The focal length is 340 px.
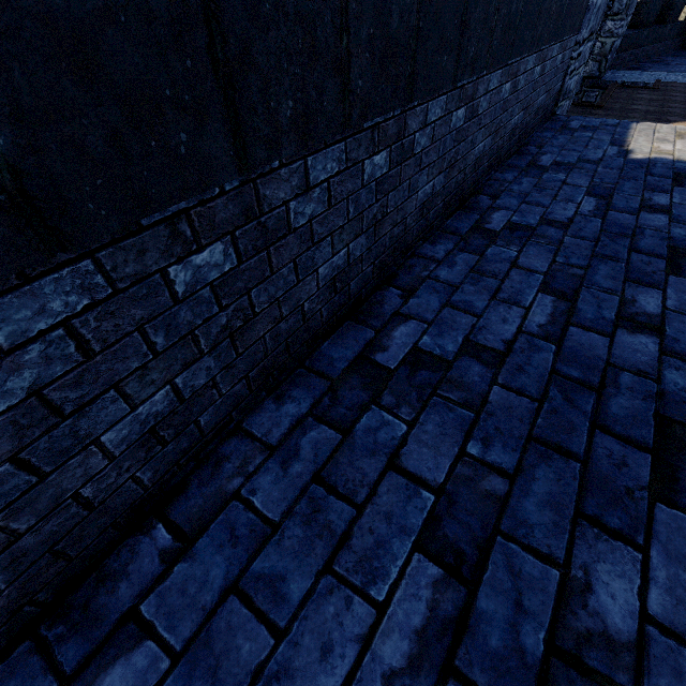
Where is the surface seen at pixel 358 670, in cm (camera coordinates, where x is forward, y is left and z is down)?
(119, -5, 113)

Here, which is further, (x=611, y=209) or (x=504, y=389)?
(x=611, y=209)

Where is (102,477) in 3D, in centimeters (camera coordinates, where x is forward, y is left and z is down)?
(134, 94, 52)

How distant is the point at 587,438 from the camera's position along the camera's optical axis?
1.76 metres

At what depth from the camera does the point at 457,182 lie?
11.4ft

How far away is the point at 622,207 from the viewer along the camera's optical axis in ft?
11.9

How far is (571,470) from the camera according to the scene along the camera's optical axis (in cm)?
164

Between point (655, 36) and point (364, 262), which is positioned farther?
point (655, 36)

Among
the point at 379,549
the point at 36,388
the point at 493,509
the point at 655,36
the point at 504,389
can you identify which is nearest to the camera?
the point at 36,388

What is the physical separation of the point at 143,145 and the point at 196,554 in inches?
60.5

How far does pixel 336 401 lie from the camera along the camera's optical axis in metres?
2.00

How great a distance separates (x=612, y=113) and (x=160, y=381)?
11.3 metres

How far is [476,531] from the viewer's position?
1.49 m

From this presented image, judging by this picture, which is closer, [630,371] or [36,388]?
[36,388]

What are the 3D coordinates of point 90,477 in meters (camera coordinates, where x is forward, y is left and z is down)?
(1.29, 0.95, 0.51)

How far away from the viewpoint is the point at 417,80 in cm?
211

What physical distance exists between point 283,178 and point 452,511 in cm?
167

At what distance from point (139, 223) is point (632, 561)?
87.9 inches

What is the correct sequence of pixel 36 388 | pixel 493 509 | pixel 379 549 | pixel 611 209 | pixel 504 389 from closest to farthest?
pixel 36 388, pixel 379 549, pixel 493 509, pixel 504 389, pixel 611 209

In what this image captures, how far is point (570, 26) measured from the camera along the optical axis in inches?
193

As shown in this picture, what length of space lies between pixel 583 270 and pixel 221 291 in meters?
2.89

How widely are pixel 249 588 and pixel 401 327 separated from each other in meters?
1.71

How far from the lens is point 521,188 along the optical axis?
13.2 ft
